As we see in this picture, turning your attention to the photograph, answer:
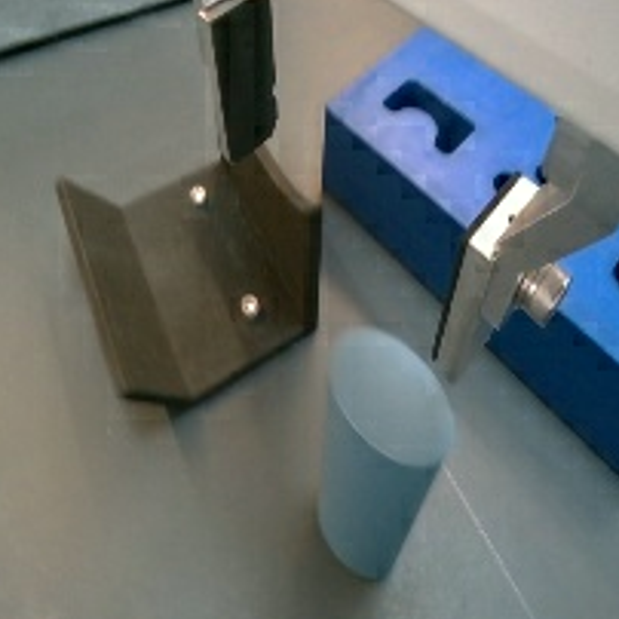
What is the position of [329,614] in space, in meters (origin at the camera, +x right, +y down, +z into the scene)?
(0.009, 0.101, 0.208)

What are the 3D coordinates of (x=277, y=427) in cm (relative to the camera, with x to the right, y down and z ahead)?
(-1.7, 4.6, 24.8)

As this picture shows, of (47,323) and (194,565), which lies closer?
(194,565)

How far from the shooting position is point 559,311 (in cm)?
22.3

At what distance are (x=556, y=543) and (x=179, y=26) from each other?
0.40m

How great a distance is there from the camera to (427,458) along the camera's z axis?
0.14 metres

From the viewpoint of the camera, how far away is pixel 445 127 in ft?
0.99

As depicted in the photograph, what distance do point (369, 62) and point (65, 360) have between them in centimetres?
28.4

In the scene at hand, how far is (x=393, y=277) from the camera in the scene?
294 millimetres

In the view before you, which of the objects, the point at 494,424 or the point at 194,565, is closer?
the point at 194,565

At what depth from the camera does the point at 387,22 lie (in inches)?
16.61

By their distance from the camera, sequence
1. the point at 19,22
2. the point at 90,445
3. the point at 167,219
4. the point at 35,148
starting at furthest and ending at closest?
the point at 19,22
the point at 35,148
the point at 167,219
the point at 90,445

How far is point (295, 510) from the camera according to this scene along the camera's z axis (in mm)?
229

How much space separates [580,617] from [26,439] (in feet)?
0.90

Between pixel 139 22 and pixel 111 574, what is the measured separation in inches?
13.48

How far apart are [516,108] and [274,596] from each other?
0.818 ft

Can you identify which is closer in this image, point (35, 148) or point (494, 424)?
point (494, 424)

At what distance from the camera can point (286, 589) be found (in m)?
0.21

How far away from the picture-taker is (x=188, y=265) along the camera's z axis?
0.29m

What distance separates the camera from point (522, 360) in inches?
10.06

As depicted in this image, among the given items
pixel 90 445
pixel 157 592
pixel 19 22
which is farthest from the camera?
pixel 19 22

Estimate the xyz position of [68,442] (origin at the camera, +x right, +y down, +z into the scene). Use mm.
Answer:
(-122, 51, 242)
